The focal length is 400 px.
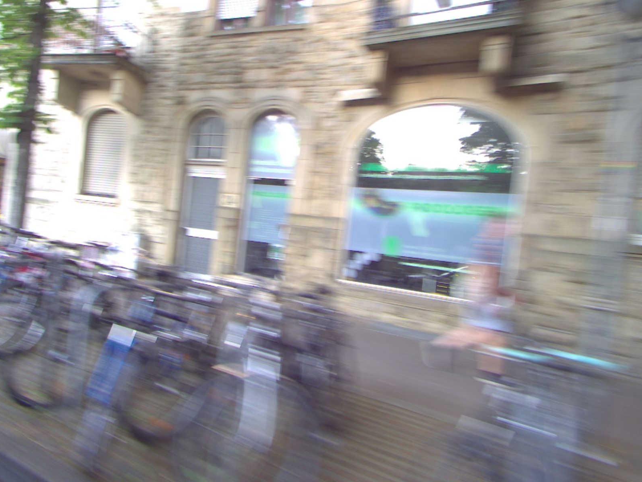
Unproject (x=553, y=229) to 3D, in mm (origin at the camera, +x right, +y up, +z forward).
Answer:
(3375, 160, 5893)

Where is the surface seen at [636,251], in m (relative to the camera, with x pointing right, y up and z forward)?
(4.09, -0.13, 5.29)

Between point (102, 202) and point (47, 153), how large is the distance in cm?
209

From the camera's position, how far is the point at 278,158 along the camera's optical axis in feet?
26.6

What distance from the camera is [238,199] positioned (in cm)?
813

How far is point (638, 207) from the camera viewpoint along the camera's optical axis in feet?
18.0

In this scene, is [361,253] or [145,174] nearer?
[361,253]

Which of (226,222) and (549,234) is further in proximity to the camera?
(226,222)

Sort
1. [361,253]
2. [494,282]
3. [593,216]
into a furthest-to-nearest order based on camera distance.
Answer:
[361,253]
[593,216]
[494,282]

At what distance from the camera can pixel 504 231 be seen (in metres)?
4.38

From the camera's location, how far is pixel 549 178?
599 cm

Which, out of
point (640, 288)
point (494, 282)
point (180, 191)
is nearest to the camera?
point (494, 282)

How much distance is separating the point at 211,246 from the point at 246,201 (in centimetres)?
129

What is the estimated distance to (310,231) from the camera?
7537 millimetres

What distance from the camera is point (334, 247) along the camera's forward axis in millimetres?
7324

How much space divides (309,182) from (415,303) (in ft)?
9.65

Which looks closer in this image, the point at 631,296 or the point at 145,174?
the point at 631,296

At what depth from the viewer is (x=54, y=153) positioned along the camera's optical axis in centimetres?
954

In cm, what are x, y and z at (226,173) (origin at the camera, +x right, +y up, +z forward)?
(-197, 135, 824)

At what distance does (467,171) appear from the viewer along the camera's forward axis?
6.46m

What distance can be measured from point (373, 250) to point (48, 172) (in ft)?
27.1

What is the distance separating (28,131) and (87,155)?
4.27m

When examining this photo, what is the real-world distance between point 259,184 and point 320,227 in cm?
256
